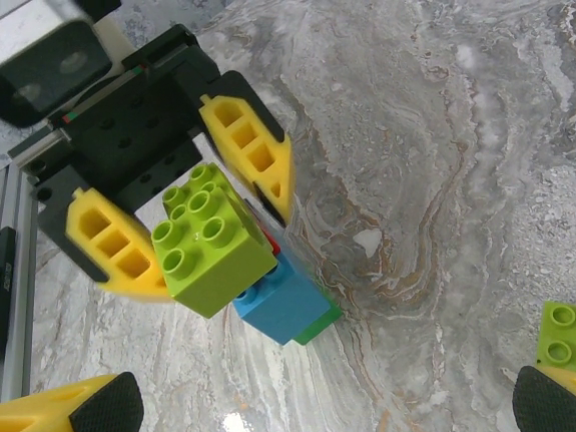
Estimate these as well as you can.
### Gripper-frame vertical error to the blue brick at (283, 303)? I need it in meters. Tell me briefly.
It's 0.029 m down.

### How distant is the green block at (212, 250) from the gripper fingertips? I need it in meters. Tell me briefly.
Distance is 0.059 m.

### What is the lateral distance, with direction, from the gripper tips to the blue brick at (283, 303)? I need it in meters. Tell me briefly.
Looks like 0.018 m left.

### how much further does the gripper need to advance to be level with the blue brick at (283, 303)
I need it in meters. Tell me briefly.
Around 0.079 m forward.

